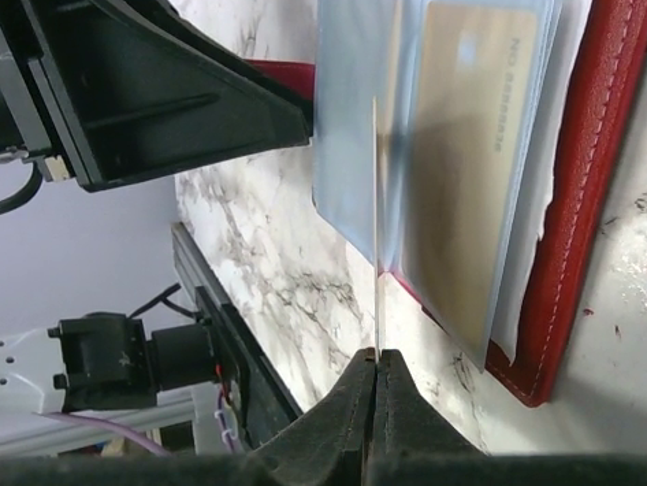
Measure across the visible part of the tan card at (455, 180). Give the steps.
True size ~ 8.6 cm
Edges: (434, 313), (483, 8)
Size in pixels = sqrt((483 - 434)**2 + (313 - 8)**2) = 309 px
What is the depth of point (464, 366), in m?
0.179
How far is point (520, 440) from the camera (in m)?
0.159
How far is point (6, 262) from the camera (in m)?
0.686
